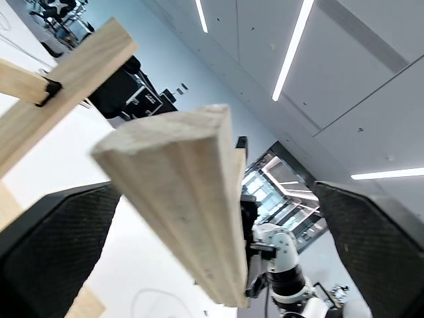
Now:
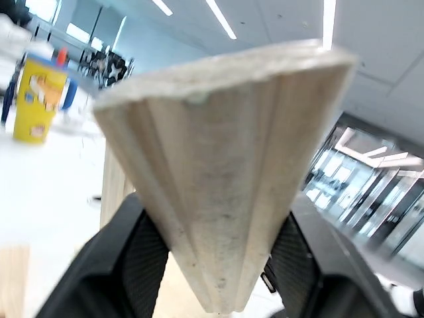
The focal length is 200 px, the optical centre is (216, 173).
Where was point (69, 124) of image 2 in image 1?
out of view
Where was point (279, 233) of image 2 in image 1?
on the gripper
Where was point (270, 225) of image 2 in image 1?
moved
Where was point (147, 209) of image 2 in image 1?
on the gripper
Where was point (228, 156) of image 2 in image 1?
moved
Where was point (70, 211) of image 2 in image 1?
out of view
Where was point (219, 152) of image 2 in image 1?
moved
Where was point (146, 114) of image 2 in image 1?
moved
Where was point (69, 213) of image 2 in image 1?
out of view
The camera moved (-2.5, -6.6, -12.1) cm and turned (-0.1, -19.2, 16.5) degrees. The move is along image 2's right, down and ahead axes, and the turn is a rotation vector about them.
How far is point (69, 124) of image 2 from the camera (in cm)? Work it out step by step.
Match in image 1: out of view, so can't triangulate
Estimated depth ≈ 68.2 cm
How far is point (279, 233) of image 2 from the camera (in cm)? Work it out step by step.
Match in image 1: it moves with the camera, so can't triangulate
Estimated depth ≈ 7.0 cm
